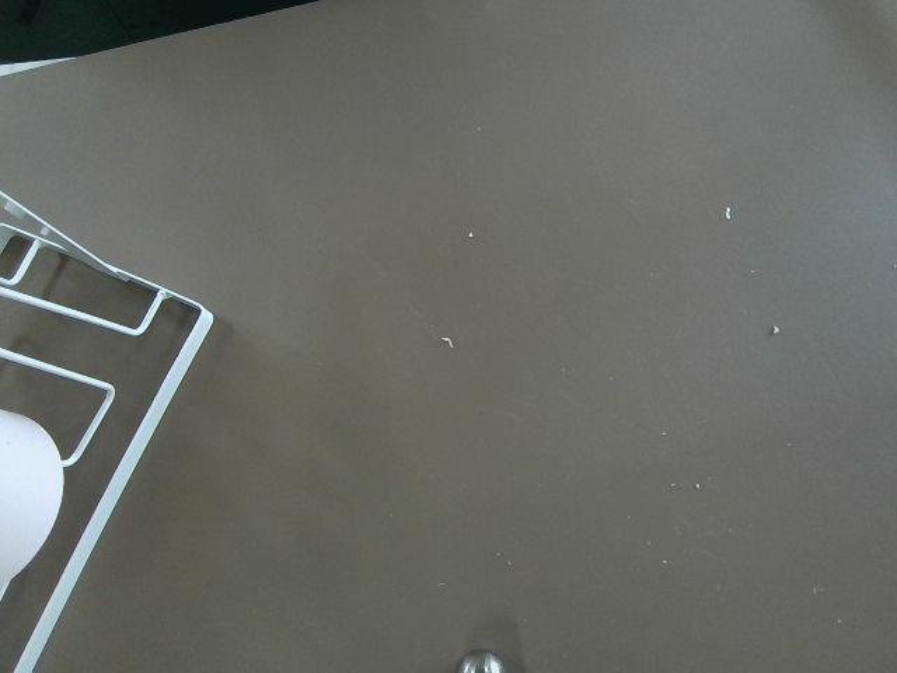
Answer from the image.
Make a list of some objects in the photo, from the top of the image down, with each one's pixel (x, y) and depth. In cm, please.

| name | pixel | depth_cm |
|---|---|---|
| white cup | [31, 468] | 24.5 |
| white wire dish rack | [31, 606] | 32.1 |

